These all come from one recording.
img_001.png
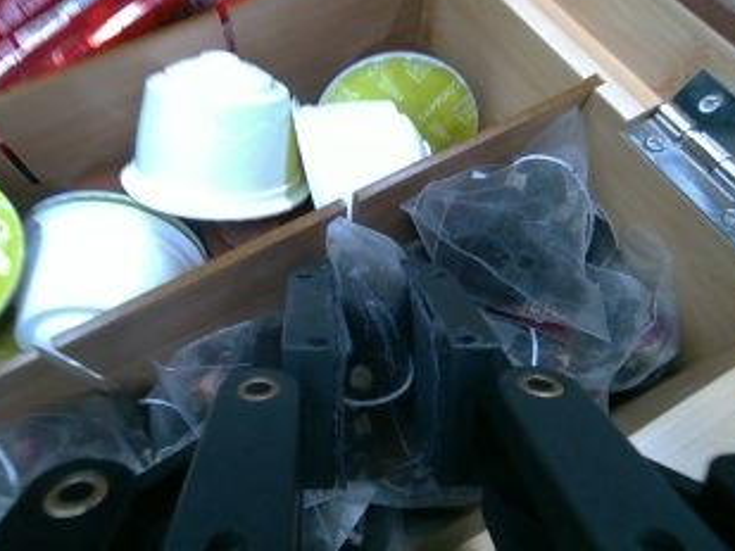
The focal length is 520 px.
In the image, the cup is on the left.
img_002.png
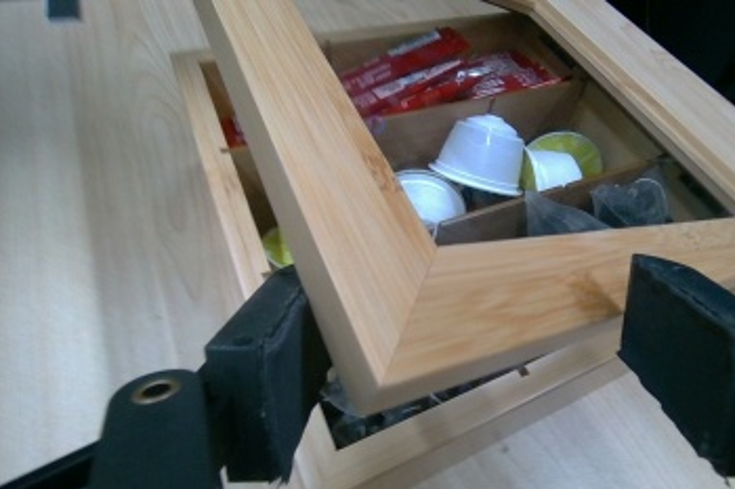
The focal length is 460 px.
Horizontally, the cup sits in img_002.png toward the right.
